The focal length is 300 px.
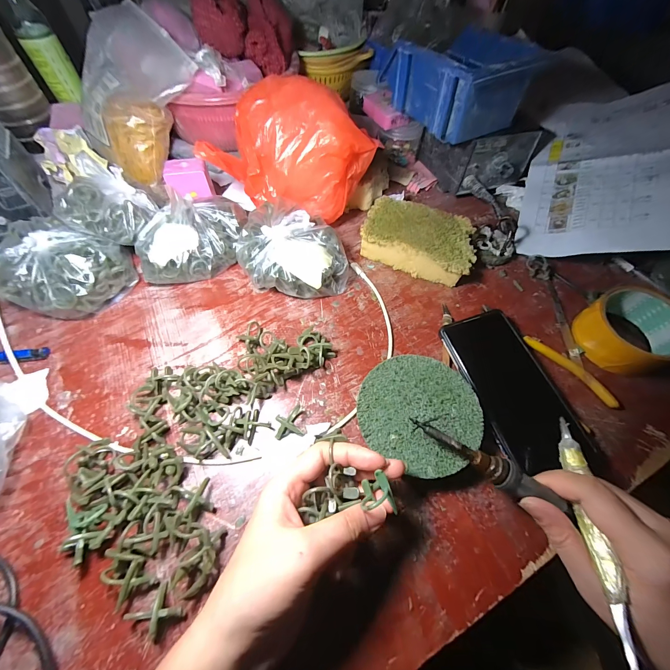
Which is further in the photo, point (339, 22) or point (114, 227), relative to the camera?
point (339, 22)

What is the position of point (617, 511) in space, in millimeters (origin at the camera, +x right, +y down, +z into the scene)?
(182, 113, 191)

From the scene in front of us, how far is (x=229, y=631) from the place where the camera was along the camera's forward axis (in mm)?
155

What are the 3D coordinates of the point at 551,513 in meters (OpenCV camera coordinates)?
(0.152, 0.126, 0.209)

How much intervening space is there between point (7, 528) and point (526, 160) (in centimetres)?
71.6

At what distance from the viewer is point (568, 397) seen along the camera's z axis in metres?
0.307

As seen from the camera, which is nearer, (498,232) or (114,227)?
(114,227)

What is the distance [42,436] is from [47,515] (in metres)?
0.070

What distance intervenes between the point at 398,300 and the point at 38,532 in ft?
1.277

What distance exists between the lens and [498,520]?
248 mm

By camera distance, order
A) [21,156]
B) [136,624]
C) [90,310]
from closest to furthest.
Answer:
[136,624] < [90,310] < [21,156]

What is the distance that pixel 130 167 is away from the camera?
0.429m

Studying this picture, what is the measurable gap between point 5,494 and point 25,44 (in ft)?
1.959

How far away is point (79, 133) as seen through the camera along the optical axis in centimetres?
42.8

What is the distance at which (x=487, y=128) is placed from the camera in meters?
0.383

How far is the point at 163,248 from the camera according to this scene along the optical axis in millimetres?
331

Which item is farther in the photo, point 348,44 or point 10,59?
point 348,44

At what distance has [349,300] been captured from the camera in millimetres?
360

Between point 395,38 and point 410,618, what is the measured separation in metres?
0.774

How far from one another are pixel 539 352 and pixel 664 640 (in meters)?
0.225

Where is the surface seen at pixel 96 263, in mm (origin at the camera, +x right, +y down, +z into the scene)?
(-251, -75, 313)

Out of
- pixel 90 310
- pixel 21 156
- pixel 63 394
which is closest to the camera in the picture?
pixel 63 394

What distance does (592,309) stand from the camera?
323mm
